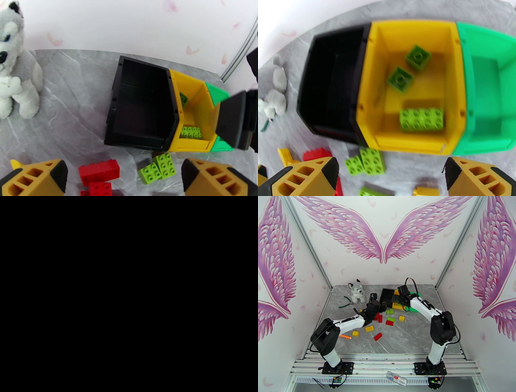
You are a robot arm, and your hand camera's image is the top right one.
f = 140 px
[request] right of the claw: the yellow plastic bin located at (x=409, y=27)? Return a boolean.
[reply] True
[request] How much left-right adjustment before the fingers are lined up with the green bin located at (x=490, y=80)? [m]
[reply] Right 0.179 m.
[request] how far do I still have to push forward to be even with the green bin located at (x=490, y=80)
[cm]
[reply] 12.9 cm.
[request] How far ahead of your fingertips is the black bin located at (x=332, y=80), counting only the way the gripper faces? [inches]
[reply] 7.5 in.
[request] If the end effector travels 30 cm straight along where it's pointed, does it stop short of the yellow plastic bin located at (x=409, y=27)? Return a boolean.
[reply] False
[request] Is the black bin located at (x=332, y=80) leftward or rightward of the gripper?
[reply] Left.
